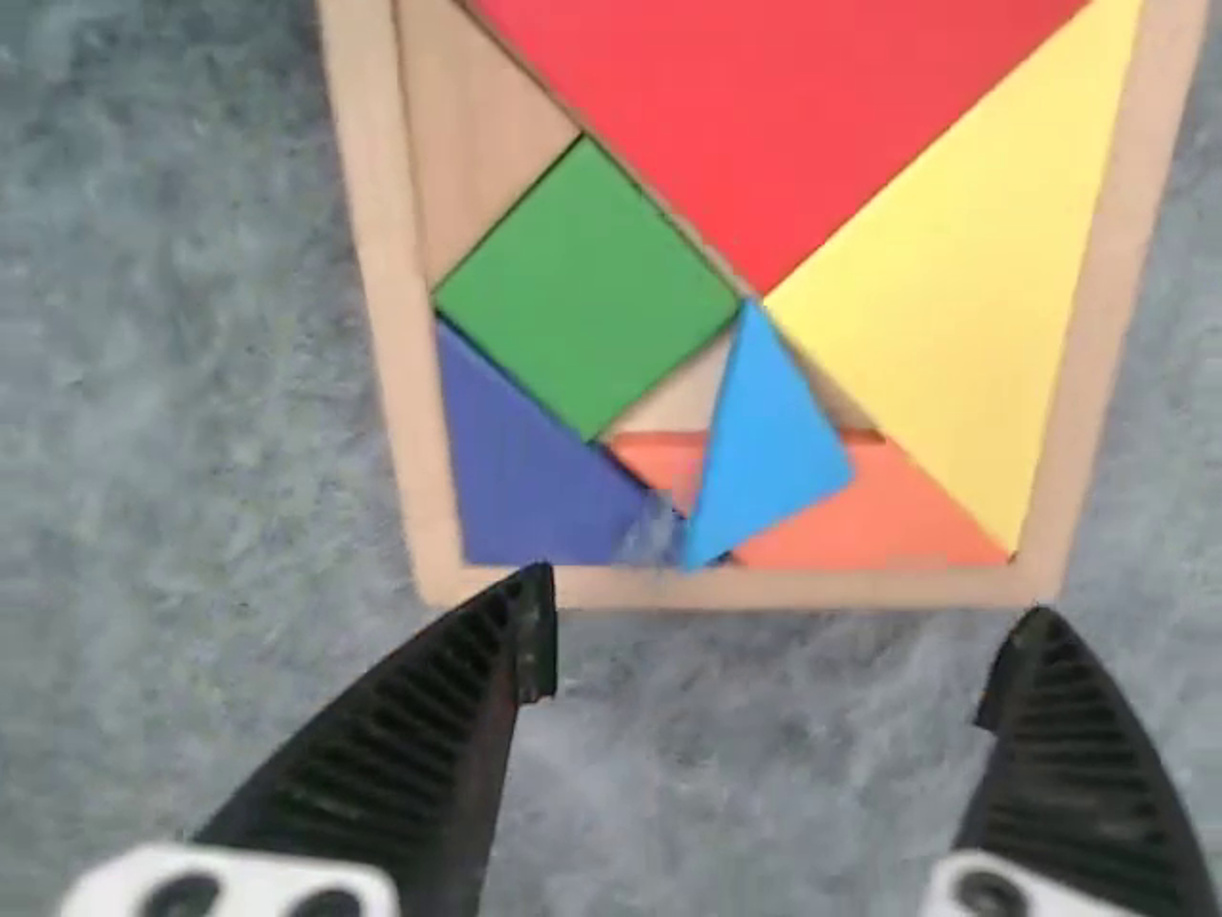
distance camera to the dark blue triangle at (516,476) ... 15.2 centimeters.
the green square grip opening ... 3.6 centimeters.
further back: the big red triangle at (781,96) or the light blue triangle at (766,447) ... The light blue triangle.
